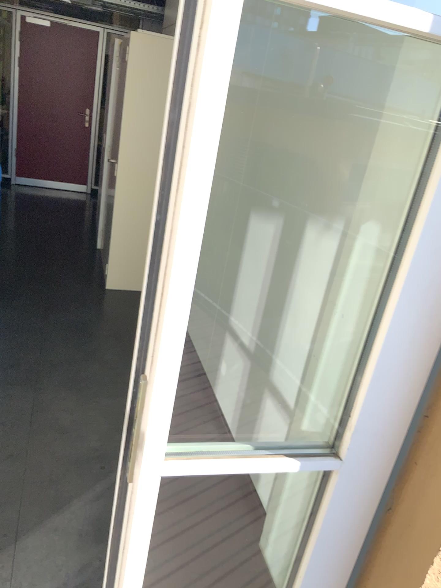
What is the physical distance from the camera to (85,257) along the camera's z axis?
470cm

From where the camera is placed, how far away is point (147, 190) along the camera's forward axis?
3.67m

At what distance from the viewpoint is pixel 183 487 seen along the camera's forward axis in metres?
1.84

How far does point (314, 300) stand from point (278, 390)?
1.38 ft

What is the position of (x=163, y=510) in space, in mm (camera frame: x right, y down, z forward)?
(-213, 793, 1794)

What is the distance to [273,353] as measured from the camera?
2051 millimetres

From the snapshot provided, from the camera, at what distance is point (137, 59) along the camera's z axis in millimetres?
3633

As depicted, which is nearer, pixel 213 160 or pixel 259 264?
pixel 213 160

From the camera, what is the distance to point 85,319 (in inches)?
136

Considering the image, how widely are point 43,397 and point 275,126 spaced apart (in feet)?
5.78

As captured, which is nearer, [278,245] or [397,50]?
[397,50]

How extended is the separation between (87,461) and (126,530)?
1305mm

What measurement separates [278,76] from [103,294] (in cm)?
232

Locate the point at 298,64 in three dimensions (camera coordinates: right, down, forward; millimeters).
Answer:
(315, -930, 2008)

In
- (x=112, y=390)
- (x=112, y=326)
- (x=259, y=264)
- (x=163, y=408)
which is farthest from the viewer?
(x=112, y=326)

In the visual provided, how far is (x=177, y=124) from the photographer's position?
687mm

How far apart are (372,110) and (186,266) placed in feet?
3.27

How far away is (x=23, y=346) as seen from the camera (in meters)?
2.95

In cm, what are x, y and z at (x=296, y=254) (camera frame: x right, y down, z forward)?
(29, -14, 191)

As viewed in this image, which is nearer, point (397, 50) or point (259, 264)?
point (397, 50)

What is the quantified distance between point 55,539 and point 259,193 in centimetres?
167

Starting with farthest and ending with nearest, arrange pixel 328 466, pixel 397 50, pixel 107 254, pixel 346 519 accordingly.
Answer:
1. pixel 107 254
2. pixel 397 50
3. pixel 346 519
4. pixel 328 466

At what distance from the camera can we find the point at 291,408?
1.79 metres
